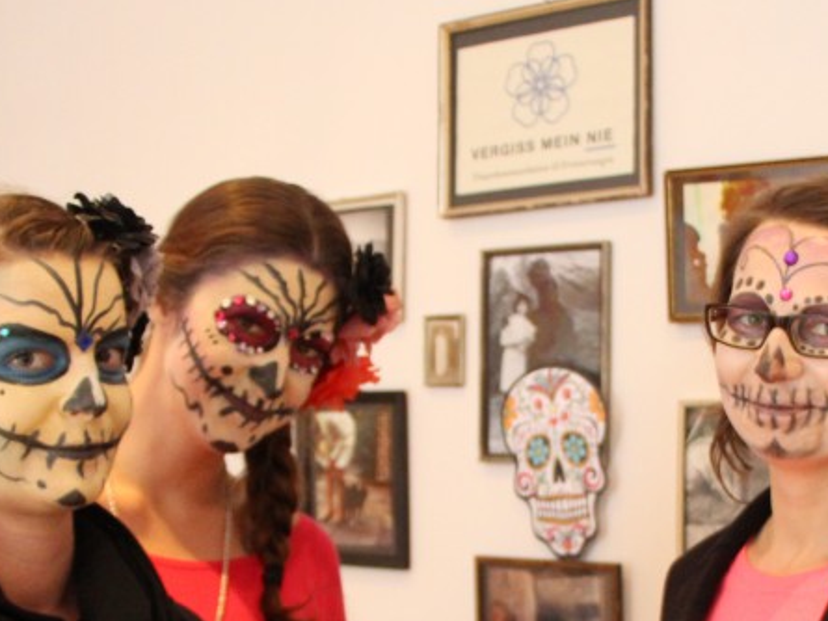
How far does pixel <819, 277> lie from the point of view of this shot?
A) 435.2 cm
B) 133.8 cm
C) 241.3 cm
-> B
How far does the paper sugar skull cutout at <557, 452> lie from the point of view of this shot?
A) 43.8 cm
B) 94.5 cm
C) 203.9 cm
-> C
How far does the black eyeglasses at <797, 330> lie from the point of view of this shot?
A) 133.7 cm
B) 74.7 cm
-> A
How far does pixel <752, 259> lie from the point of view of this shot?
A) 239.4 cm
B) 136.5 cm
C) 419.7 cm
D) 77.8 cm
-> B
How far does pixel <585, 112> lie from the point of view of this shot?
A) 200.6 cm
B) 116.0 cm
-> A
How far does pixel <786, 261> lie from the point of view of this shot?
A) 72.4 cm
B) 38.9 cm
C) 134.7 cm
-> C
